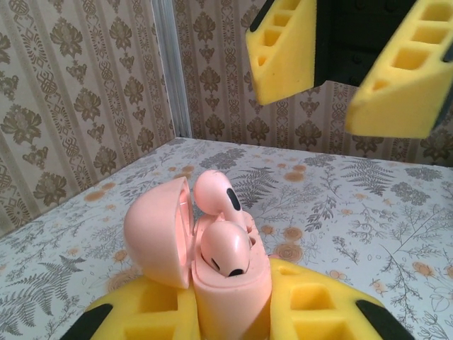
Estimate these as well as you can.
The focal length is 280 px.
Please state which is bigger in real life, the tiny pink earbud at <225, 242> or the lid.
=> the lid
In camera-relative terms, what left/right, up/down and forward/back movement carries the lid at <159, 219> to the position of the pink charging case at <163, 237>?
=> right by 0.2 cm, down by 0.4 cm, back by 0.3 cm
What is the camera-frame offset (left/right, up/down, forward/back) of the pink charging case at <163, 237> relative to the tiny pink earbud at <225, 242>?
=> left by 1.4 cm, up by 0.2 cm, back by 0.5 cm
